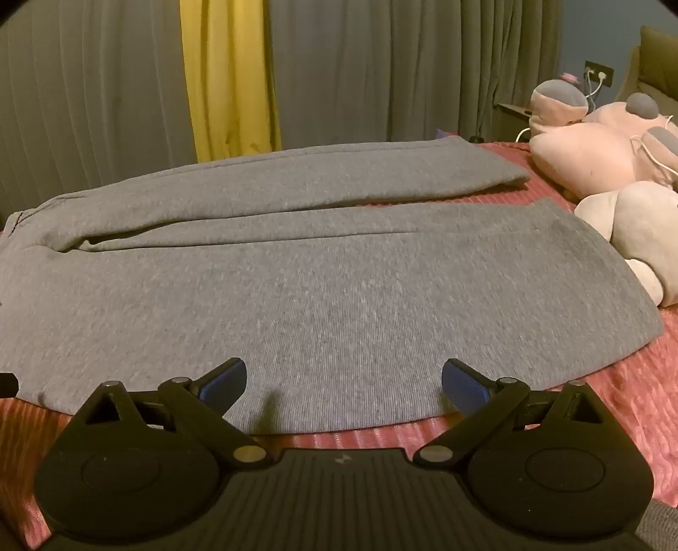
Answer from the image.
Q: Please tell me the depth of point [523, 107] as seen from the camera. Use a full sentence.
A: The depth of point [523, 107] is 120.5cm.
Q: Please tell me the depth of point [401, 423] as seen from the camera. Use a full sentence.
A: The depth of point [401, 423] is 15.7cm.
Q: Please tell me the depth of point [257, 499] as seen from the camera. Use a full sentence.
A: The depth of point [257, 499] is 4.3cm.
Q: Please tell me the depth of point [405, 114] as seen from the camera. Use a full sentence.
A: The depth of point [405, 114] is 115.3cm.
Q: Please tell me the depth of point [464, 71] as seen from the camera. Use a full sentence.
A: The depth of point [464, 71] is 105.6cm.
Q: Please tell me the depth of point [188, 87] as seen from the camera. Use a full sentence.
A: The depth of point [188, 87] is 86.8cm.
